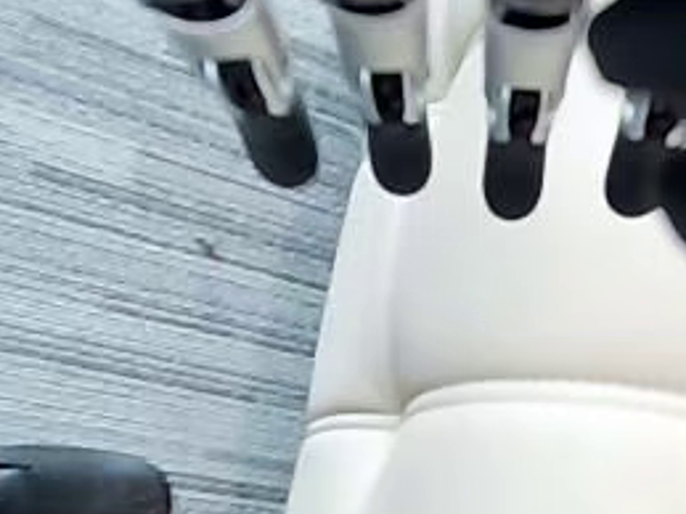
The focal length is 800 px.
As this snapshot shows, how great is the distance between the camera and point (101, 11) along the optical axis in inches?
24.67

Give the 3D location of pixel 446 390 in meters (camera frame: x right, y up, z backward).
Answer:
(0.045, -0.058, -0.344)

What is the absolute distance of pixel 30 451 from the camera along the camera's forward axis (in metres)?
0.528

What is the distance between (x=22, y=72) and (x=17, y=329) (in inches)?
6.80

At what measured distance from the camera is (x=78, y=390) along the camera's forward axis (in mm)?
555

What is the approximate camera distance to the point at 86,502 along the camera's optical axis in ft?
1.676

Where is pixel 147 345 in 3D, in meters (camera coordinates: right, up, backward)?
(-0.128, -0.062, -0.571)

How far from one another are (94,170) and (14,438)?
18.3 cm

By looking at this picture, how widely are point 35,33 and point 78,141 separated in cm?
7.8

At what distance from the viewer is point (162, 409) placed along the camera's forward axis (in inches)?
22.13

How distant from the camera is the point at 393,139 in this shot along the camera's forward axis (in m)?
0.181

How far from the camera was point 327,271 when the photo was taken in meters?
0.608

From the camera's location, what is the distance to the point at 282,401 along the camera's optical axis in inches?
22.73

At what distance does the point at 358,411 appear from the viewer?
1.388 feet

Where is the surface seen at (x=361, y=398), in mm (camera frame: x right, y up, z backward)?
(10, -75, -423)
